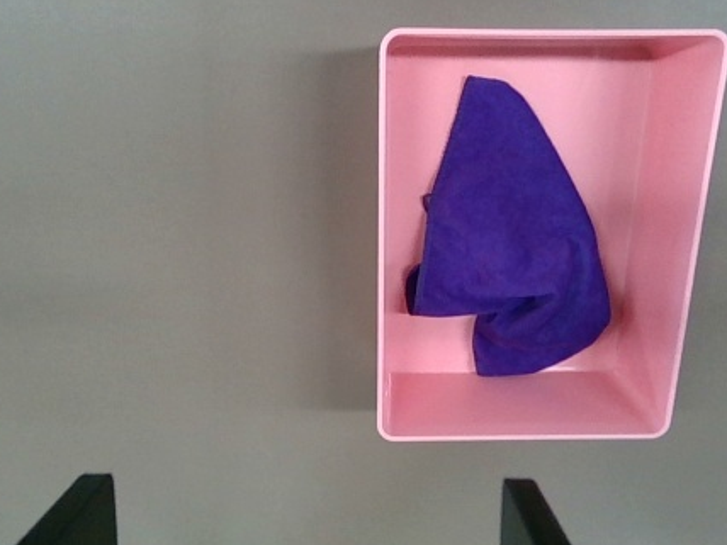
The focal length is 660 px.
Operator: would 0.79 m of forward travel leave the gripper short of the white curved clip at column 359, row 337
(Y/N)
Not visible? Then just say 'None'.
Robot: None
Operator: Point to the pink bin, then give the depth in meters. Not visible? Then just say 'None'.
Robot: column 687, row 235, 0.50 m
